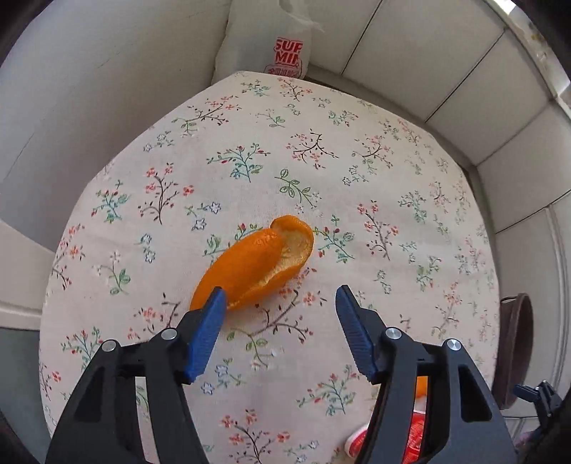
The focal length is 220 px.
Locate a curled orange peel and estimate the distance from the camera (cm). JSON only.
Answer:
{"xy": [257, 264], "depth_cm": 13.3}

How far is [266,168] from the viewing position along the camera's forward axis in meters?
0.20

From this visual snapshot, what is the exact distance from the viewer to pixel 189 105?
20.7 centimetres

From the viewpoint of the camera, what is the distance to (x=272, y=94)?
23.9cm

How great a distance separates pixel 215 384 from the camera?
125 millimetres

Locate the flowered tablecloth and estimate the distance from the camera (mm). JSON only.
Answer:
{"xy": [321, 171], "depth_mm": 207}

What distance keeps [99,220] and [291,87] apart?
0.914ft

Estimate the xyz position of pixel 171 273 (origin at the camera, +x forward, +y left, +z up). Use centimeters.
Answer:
(14.5, 8.0, -2.7)

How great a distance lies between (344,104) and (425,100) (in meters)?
0.67

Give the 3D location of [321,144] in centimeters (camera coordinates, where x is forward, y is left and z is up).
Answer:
(22.3, -4.4, 10.0)

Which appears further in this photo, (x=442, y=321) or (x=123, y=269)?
(x=442, y=321)

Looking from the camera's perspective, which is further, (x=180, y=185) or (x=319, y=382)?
(x=180, y=185)

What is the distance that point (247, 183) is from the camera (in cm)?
18.5

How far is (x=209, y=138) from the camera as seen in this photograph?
0.638ft

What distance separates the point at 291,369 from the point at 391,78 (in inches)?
35.45

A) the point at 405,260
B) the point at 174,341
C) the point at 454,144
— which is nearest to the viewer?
the point at 174,341

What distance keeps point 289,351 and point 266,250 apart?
78 mm

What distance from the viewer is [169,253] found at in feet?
0.49

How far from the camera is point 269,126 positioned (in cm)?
21.6
